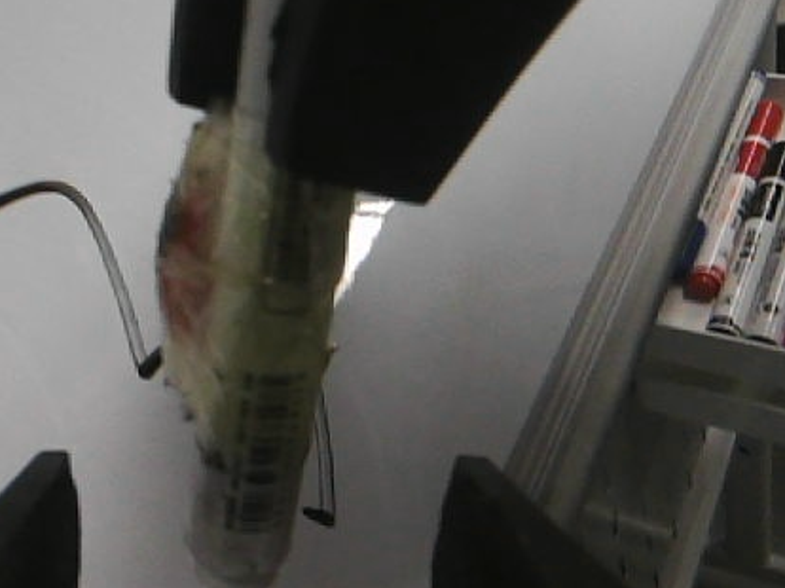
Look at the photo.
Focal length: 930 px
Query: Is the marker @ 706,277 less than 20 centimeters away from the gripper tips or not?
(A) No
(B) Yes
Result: (A)
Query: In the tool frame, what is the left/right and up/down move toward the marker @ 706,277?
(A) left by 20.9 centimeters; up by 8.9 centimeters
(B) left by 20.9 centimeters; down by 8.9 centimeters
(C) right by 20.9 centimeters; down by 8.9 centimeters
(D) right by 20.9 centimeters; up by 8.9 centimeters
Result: (C)
